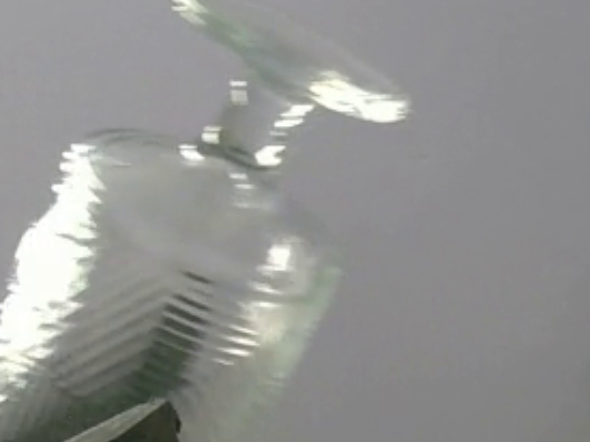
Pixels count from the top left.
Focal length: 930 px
camera-to-spot at pixel 515,20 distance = 667 mm
the spot at pixel 363,329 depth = 691 mm
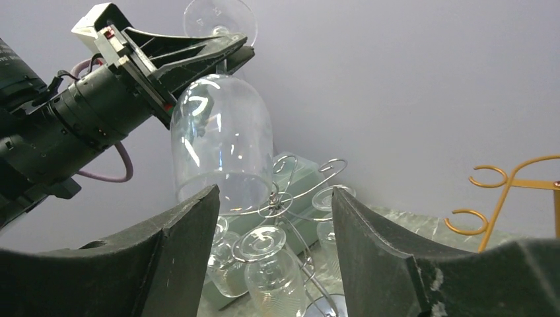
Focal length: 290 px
camera-to-spot at pixel 489,47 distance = 483 mm
the spot at pixel 156,128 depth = 796 mm
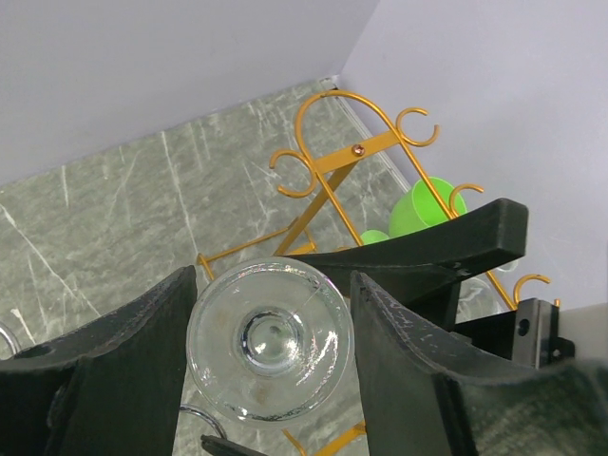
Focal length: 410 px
camera-to-spot at pixel 572,112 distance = 535 mm
the spot at pixel 315,65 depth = 751 mm
